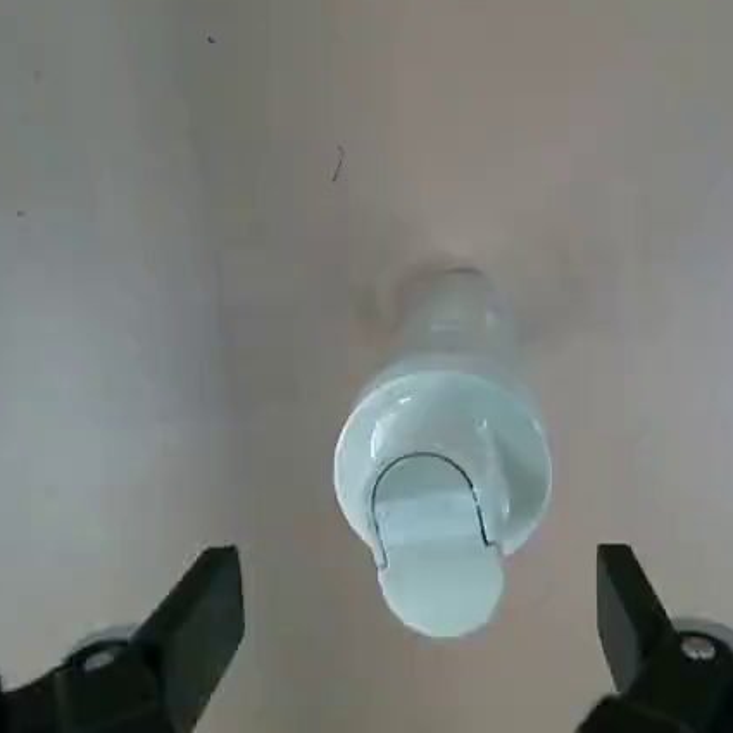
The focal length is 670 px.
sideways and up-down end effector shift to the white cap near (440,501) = right 4 millimetres / up 15 millimetres
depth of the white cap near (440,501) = 149 millimetres
